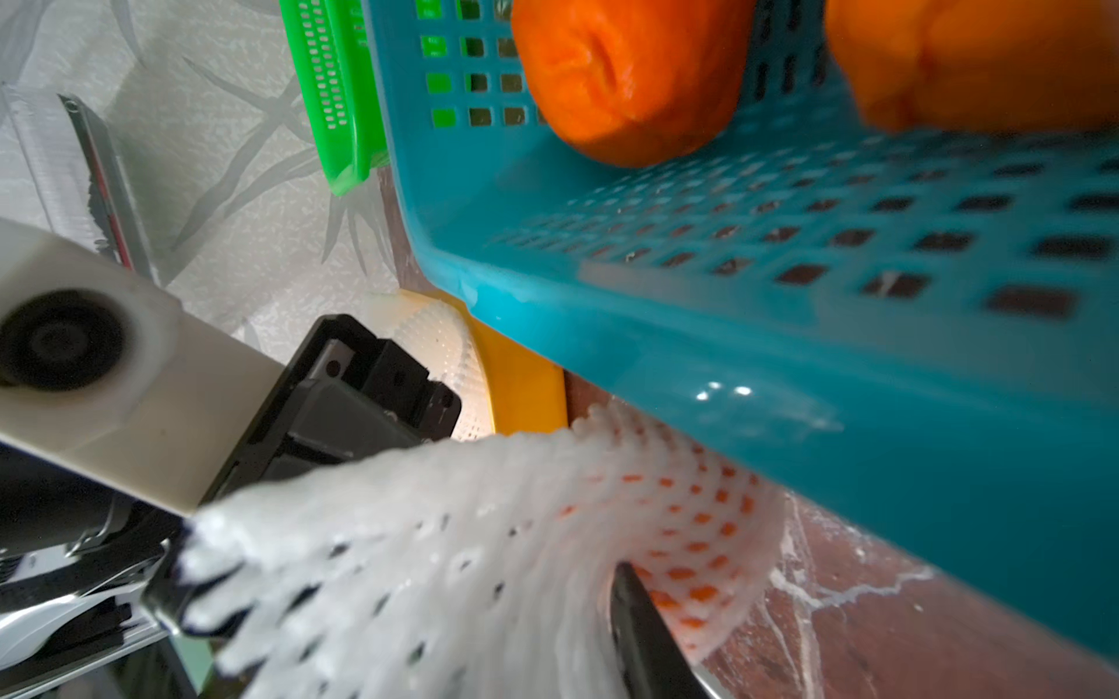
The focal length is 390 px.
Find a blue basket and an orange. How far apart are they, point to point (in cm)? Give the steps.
Blue basket: at (946, 345), depth ~ 3.5 cm
Orange: at (635, 69), depth ~ 10.2 cm
Offset across the image ~ 6.9 cm
Depth offset = 10.2 - 3.5 = 6.7 cm
Straight-line distance = sqrt(offset across the image**2 + depth offset**2) = sqrt(6.9**2 + 6.7**2) = 9.6 cm
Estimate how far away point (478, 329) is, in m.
0.243
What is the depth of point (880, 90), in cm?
7.0
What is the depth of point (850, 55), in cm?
7.4
